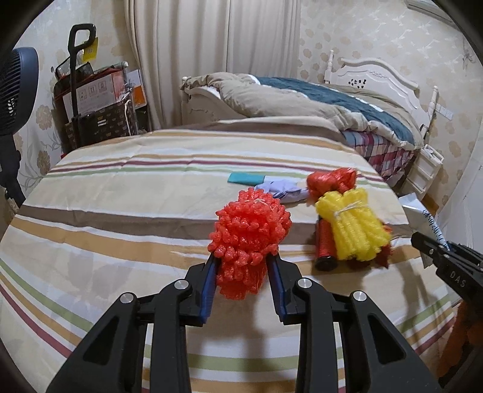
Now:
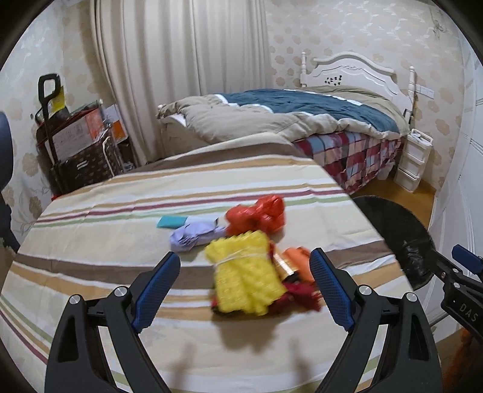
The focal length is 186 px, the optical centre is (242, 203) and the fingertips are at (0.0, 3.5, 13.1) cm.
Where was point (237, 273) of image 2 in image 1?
[358, 220]
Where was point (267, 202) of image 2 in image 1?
[346, 173]
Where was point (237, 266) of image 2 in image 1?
[357, 214]
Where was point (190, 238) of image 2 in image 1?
[281, 193]
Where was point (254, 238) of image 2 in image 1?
[360, 195]
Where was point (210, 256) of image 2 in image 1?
[329, 205]
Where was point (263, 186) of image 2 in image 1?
[325, 163]
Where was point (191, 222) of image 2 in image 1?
[273, 180]
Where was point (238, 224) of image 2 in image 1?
[320, 188]
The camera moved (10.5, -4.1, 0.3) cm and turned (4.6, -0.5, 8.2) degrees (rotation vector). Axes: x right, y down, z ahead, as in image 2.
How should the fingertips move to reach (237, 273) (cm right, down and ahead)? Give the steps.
Same point in image 1: (358, 220)
Lens distortion: too large to triangulate
Depth ~ 13.4 cm
Right of the camera ~ -0.4 cm
Down from the camera ~ 5.3 cm
From the fingertips = (right, down, depth) - fingertips = (-0.4, 5.3, 13.4) - (0.0, 3.5, 13.1) = (-0.4, 1.8, 0.3) cm
Would closing now pinch that exact spot? no
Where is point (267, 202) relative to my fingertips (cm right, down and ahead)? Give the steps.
Same point in image 1: (346, 173)
Lens distortion: too large to triangulate
Depth ~ 21.9 cm
Right of the camera = (x - centre x) * depth / focal length = (267 - 242) * 21.9 / 186 = 2.9 cm
Down from the camera = (y - centre y) * depth / focal length = (202 - 203) * 21.9 / 186 = -0.1 cm
From the fingertips = (right, down, depth) - fingertips = (2.9, -0.1, 21.9) - (0.0, 3.5, 13.1) = (2.9, -3.6, 8.8) cm
Would closing now pinch that exact spot? no
